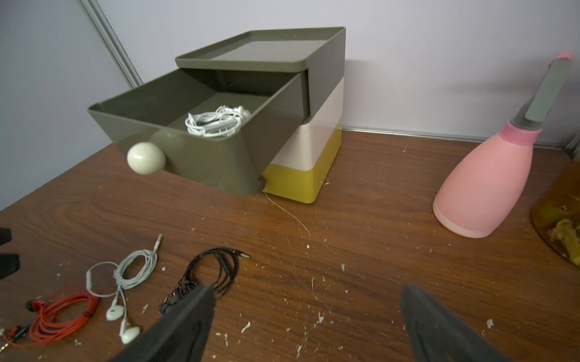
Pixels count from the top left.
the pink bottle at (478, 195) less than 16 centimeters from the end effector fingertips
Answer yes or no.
no
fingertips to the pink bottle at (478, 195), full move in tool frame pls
22.6 centimeters to the right; 4.2 centimeters down; 16.5 centimeters forward
